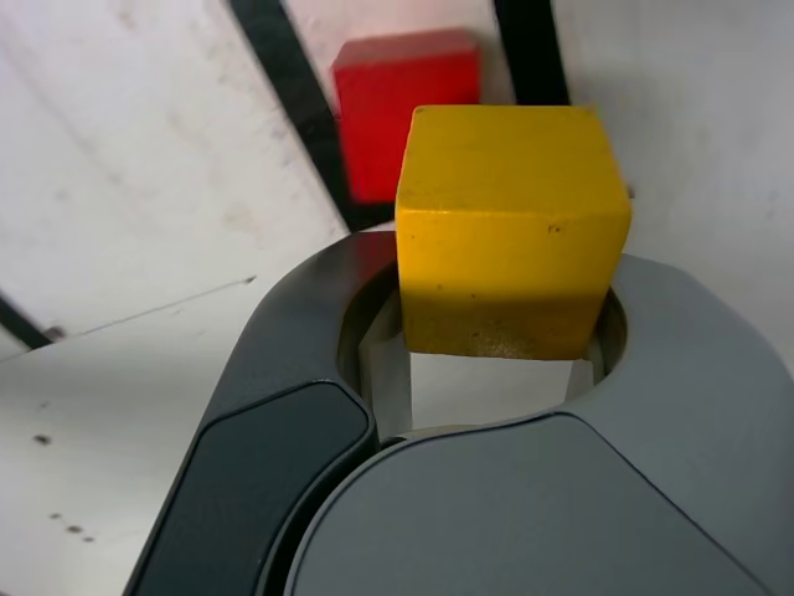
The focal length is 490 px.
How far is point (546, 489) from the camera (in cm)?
5.7
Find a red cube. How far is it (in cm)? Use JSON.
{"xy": [390, 75], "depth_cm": 13.5}
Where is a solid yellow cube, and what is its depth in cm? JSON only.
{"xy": [514, 210], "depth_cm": 8.0}
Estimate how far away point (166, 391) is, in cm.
27.4
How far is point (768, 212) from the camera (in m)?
0.20
